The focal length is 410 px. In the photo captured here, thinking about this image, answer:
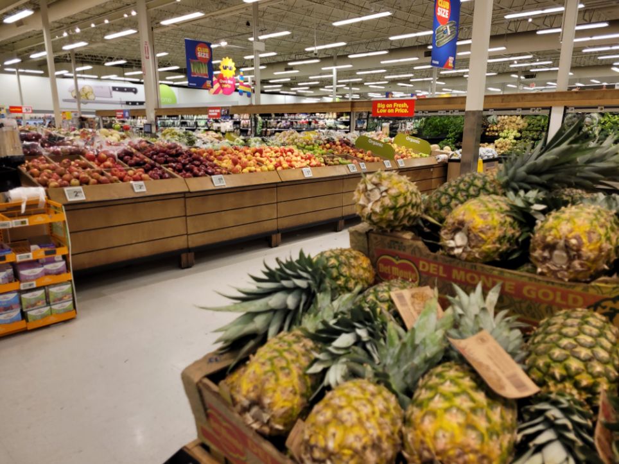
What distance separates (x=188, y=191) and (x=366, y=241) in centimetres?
329

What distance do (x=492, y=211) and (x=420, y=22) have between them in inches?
723

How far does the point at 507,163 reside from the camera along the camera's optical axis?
70.4 inches

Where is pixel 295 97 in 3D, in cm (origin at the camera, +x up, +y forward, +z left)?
(1245, 3803, 134)

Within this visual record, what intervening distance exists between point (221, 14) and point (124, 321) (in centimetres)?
1241

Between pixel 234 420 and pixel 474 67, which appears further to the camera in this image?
pixel 474 67

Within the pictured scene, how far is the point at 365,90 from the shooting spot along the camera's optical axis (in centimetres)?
3616

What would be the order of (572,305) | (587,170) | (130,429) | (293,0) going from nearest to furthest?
(572,305)
(587,170)
(130,429)
(293,0)

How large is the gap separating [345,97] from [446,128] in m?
30.1

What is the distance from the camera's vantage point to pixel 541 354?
1023 mm

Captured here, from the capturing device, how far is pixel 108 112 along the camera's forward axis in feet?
55.5

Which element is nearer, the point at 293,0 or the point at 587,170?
the point at 587,170

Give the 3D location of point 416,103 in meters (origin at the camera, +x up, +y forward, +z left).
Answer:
(2.06, 6.54, -1.71)

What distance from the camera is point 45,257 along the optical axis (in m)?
3.22

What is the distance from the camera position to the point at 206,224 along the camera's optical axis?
489 cm

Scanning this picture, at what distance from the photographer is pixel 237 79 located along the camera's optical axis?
1997 cm

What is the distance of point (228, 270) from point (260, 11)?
14432 millimetres

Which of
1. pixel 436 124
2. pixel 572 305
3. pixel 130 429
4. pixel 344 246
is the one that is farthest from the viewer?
pixel 436 124

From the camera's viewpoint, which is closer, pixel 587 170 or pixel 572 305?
pixel 572 305

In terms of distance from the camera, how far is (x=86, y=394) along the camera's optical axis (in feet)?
8.00

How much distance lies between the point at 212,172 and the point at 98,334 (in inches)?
97.1

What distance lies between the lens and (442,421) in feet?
2.59

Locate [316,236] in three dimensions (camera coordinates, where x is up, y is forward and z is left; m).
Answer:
(-0.07, 6.15, -0.11)
